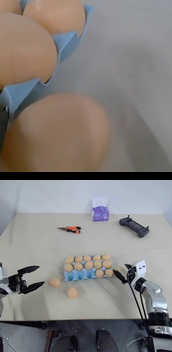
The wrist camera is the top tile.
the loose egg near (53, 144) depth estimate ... 9 centimeters.
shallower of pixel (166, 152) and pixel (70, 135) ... Pixel (70, 135).
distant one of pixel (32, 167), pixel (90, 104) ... Pixel (90, 104).
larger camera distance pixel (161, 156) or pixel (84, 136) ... Pixel (161, 156).
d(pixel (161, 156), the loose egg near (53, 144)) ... 6 centimeters.
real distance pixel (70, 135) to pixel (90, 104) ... 2 centimeters.
